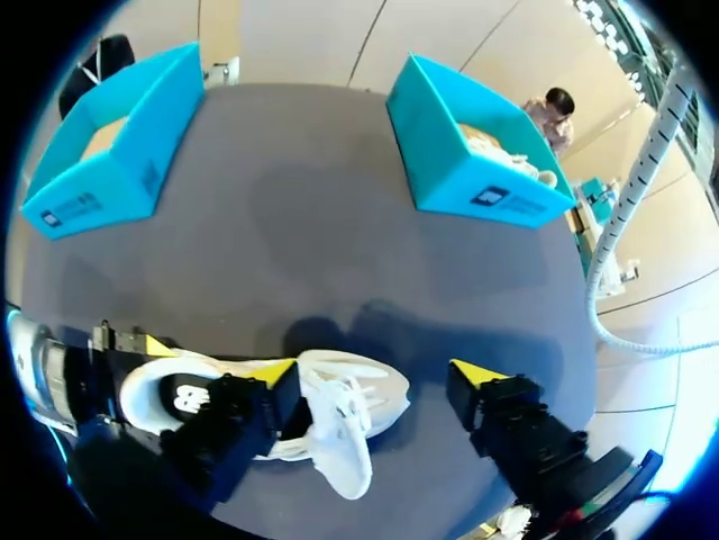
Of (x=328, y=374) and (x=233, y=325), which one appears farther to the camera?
(x=233, y=325)

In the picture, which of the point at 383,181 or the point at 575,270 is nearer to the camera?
the point at 383,181

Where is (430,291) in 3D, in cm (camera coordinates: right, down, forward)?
(7.9, 2.2, 33.0)

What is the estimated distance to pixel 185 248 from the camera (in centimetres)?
22.8

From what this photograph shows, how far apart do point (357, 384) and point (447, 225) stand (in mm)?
291

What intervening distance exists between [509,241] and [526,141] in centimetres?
31.5

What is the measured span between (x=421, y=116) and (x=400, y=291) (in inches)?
10.85

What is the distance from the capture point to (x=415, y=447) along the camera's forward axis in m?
0.260

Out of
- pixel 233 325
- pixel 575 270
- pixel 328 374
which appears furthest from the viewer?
pixel 575 270

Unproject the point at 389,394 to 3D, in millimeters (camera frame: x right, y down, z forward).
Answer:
(13, 114, 209)

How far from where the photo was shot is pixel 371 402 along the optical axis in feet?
0.644

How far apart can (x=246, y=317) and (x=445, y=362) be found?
10.49 inches

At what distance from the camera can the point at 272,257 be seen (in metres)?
0.268

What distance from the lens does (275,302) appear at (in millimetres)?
256

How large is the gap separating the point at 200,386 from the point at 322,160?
34.2 cm

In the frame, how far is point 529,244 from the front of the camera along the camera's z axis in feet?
1.511

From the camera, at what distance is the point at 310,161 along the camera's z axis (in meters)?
0.320

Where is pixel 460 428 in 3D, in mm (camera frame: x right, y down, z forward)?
(128, 229, 289)

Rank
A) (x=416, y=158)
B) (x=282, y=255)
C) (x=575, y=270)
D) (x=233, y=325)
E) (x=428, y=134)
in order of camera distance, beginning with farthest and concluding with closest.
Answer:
1. (x=575, y=270)
2. (x=416, y=158)
3. (x=428, y=134)
4. (x=282, y=255)
5. (x=233, y=325)

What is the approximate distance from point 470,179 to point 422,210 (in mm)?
100

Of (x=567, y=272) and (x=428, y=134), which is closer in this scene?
(x=428, y=134)

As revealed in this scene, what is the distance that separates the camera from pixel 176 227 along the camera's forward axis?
22.7cm

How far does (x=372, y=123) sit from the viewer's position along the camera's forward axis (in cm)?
39.0
